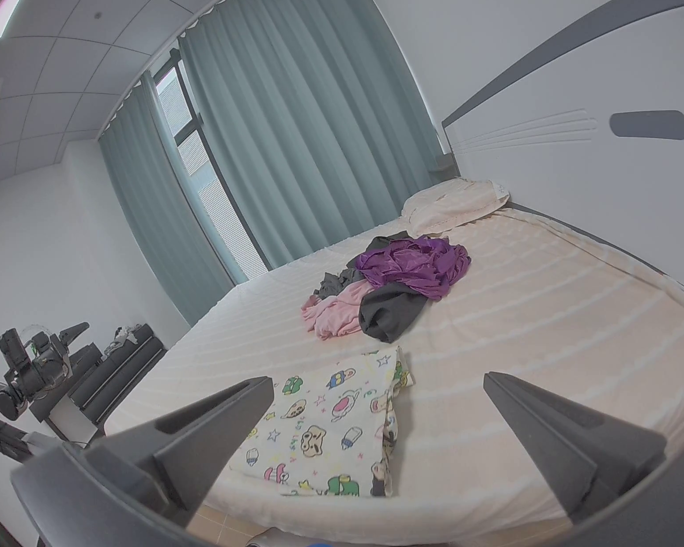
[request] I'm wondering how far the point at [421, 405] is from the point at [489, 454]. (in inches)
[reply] approx. 4.9in
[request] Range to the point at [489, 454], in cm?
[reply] approx. 19.3cm
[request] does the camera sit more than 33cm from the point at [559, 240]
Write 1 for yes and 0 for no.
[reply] 1
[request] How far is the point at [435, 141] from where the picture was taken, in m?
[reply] approx. 1.469m
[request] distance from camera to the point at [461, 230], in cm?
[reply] approx. 77.3cm
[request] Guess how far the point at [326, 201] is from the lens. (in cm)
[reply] approx. 176.5cm
